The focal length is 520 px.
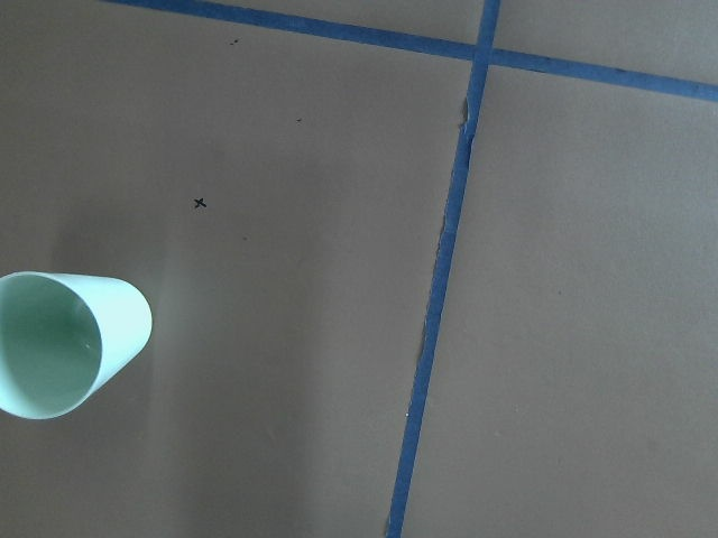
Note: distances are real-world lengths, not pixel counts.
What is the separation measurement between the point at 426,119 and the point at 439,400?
0.609ft

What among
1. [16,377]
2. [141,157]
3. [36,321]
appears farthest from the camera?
[141,157]

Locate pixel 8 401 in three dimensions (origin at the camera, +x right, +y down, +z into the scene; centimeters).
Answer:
(-18.6, 7.1, 27.3)

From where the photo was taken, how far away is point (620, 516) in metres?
0.350

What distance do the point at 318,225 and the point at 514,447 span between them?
7.81 inches

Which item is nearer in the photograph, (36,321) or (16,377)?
(16,377)

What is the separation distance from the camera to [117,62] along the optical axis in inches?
13.26

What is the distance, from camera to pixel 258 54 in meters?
0.335

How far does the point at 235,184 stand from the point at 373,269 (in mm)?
107

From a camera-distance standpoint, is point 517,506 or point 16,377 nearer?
point 16,377

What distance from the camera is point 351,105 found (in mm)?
335

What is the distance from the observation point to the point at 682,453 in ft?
1.135

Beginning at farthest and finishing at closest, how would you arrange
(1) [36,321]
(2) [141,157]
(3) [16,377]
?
(2) [141,157] → (1) [36,321] → (3) [16,377]

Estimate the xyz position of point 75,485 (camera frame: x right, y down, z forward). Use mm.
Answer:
(-196, 151, 357)

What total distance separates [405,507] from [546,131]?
0.876 feet

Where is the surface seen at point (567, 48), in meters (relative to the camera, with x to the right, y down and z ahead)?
(0.132, -0.139, 0.330)

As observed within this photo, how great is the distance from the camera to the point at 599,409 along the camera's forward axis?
0.345 m

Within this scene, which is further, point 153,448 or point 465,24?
point 153,448

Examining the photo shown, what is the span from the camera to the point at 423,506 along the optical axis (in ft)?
1.156

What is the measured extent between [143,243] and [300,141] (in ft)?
0.408

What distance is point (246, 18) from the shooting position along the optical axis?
333 millimetres

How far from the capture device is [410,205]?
33.9 cm

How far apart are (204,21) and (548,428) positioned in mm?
350
